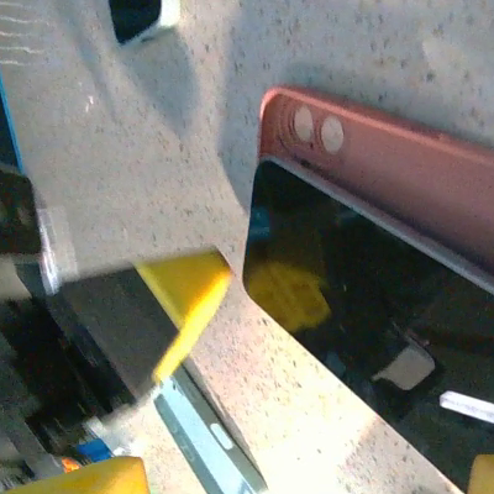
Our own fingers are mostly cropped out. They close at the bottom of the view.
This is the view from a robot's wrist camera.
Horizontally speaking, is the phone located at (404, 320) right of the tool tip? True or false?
True

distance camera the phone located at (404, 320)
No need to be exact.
17 cm

